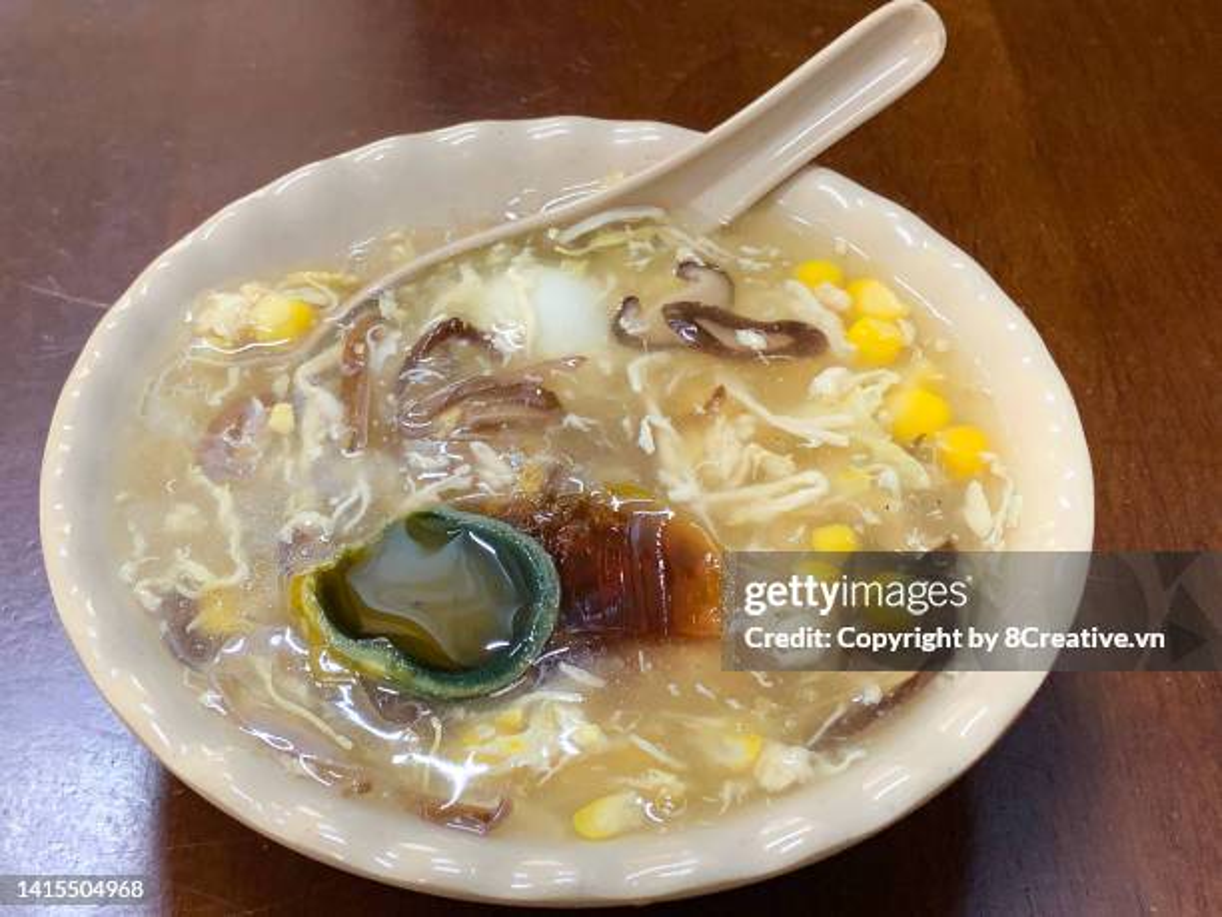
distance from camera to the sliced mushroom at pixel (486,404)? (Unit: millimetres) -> approx. 299 millimeters
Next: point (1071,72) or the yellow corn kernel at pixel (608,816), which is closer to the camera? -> the yellow corn kernel at pixel (608,816)
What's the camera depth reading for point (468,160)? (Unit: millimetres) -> approx. 326 millimeters
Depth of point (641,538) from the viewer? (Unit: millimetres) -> approx. 280 millimeters
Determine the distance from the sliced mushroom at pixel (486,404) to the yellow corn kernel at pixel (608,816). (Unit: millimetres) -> approx. 79 millimeters
